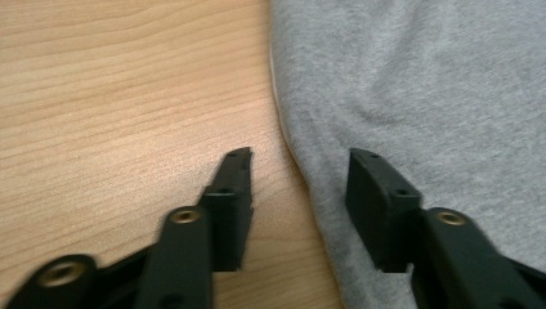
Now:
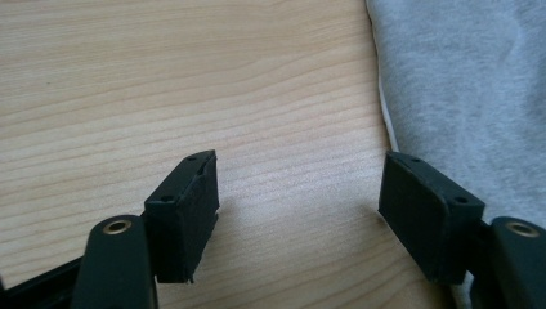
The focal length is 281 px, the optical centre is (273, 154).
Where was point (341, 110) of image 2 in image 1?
[229, 52]
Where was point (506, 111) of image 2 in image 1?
[374, 48]
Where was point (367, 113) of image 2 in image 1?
[253, 54]
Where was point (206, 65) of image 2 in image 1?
[94, 12]
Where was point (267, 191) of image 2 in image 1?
[154, 127]
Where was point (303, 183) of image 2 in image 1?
[189, 118]
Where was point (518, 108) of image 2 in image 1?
[383, 45]
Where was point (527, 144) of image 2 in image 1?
[386, 75]
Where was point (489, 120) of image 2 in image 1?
[359, 56]
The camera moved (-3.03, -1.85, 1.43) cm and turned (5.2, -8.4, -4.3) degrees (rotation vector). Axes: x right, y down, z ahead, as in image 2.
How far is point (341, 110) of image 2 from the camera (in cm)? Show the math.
Same point in image 1: (229, 52)
Lens distortion: small
Without the rotation = (229, 52) rotated by (-5.2, 8.4, 4.3) degrees = (278, 80)
Shift in x = 278 − 341 = -63 px
Pixels from centre = 278 − 273 = 5 px
Depth = (focal length × move right − pixels from centre × move ahead) / shift = (281 × (-3.03) − 5 × 1.43) / (-63) = (-851.43 − 7.15) / (-63) = -858.58 / (-63) = 13.6 cm
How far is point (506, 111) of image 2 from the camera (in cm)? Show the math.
Same point in image 1: (374, 48)
Lens distortion: small
Without the rotation = (374, 48) rotated by (-5.2, 8.4, 4.3) degrees = (427, 80)
Shift in x = 427 − 506 = -79 px
Pixels from centre = 427 − 273 = 154 px
Depth = (focal length × move right − pixels from centre × move ahead) / shift = (281 × (-3.03) − 154 × 1.43) / (-79) = (-851.43 − 220.22) / (-79) = -1071.65 / (-79) = 13.6 cm
